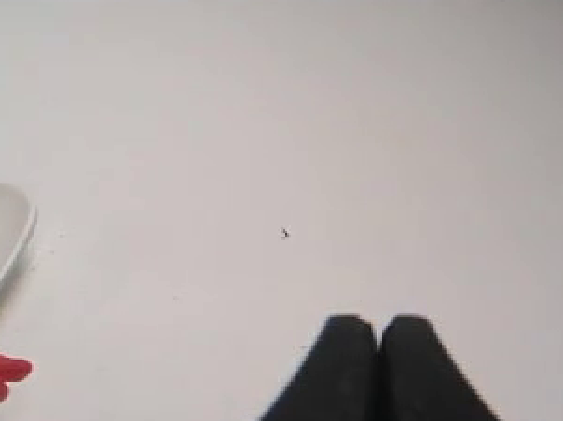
From the camera's point of view, which is nearer: pixel <388, 276> or pixel <502, 120>? Return JSON.
=> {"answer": "pixel <388, 276>"}
Which one is closer to the lens, pixel <535, 166> or pixel <444, 360>, in this image? Return JSON.
=> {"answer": "pixel <444, 360>"}
Tell me: pixel <243, 259> or pixel <209, 371>, which is nearer the camera? Return JSON.
=> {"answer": "pixel <209, 371>"}
Estimate depth: pixel <34, 138>. [cm] Return JSON.
=> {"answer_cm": 51.4}
